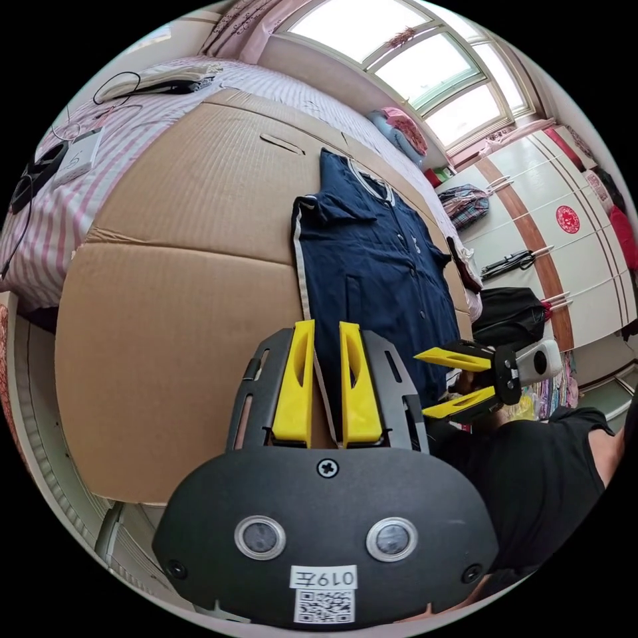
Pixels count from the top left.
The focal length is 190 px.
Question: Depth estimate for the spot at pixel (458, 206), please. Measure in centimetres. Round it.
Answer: It's roughly 216 centimetres from the lens.

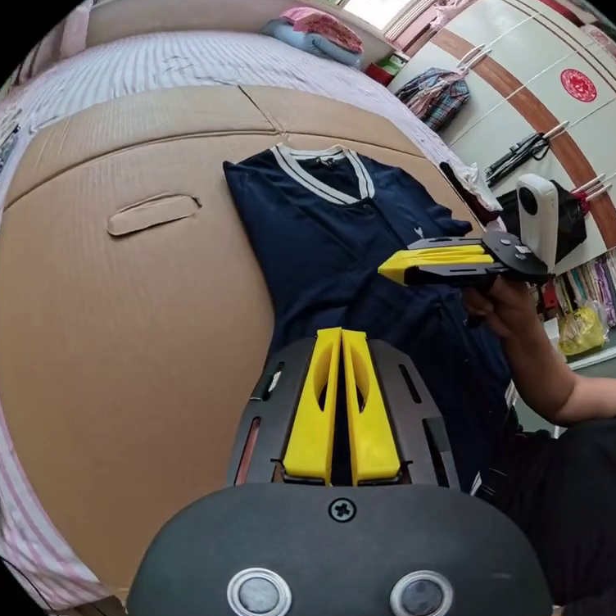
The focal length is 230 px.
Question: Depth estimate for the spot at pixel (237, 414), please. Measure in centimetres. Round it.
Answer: It's roughly 25 centimetres from the lens.

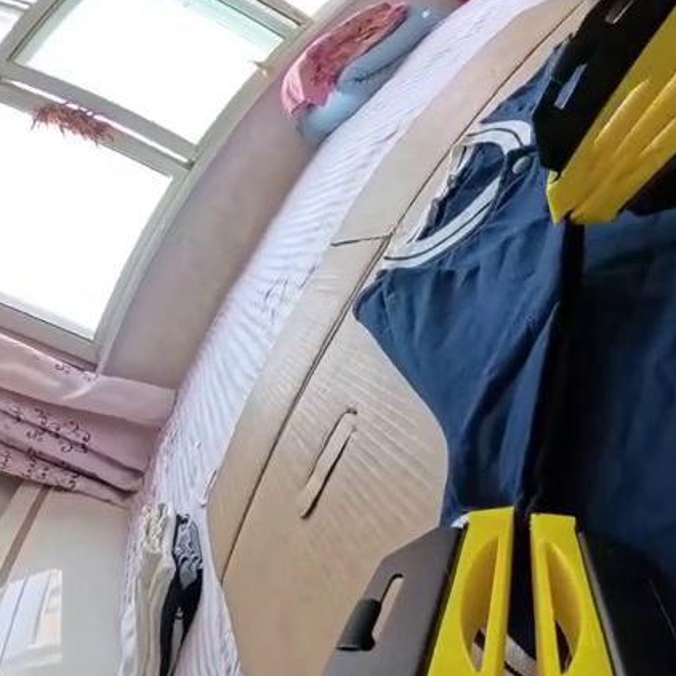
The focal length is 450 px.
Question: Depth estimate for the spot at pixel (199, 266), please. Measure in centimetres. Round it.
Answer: It's roughly 305 centimetres from the lens.

